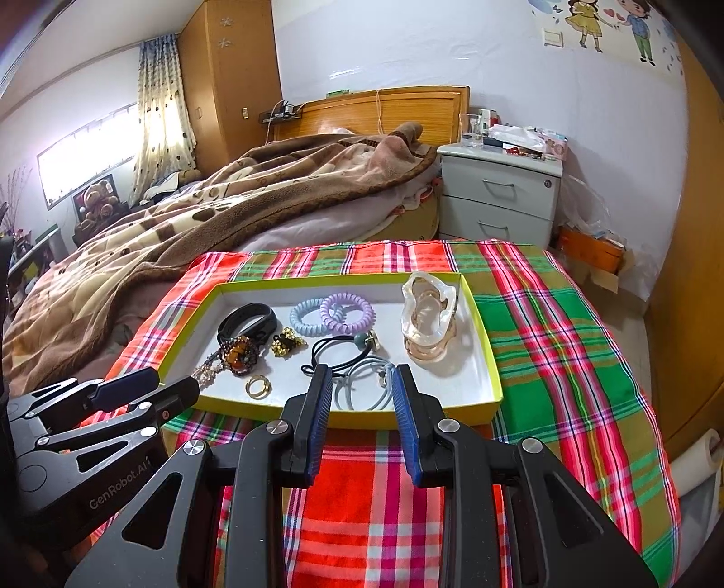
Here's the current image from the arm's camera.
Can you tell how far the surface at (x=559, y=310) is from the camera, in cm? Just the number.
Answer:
24.7
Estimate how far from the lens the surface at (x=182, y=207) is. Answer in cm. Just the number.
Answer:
90.8
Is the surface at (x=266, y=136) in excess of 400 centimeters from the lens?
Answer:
No.
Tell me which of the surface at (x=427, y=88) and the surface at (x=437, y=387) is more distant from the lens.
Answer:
surface at (x=427, y=88)
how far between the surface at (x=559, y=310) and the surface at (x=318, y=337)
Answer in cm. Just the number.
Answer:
25.8
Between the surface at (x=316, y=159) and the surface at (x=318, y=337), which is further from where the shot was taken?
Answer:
surface at (x=316, y=159)
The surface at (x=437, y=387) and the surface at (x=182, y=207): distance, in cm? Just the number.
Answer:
114.1
